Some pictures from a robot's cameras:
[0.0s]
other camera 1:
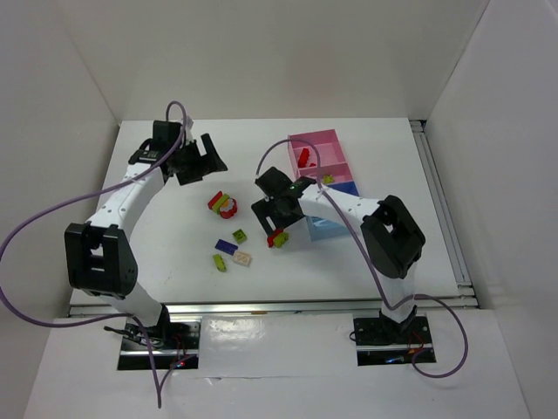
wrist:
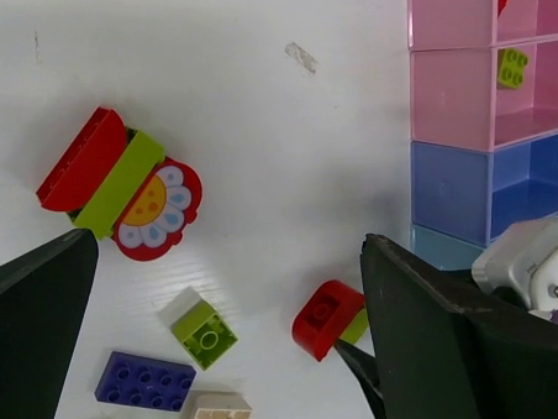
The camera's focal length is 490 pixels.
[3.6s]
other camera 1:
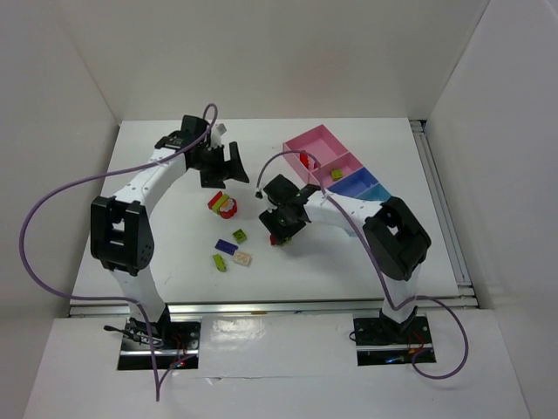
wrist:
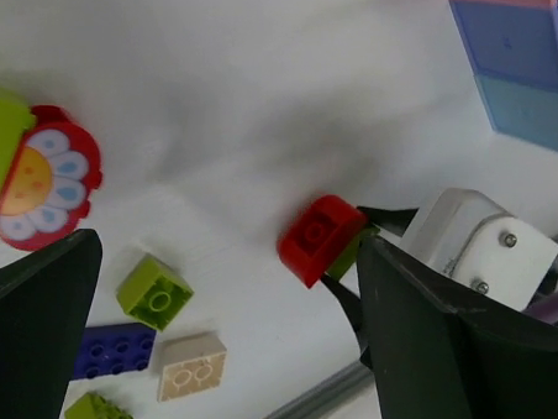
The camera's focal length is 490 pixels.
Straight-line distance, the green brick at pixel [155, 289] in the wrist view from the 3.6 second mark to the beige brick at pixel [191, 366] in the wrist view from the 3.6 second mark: 2.8 inches.
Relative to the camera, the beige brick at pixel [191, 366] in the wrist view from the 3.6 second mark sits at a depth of 12.7 inches.
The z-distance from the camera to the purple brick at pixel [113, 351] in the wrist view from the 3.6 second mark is 11.7 inches.
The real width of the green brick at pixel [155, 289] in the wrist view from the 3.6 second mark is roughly 1.5 inches.
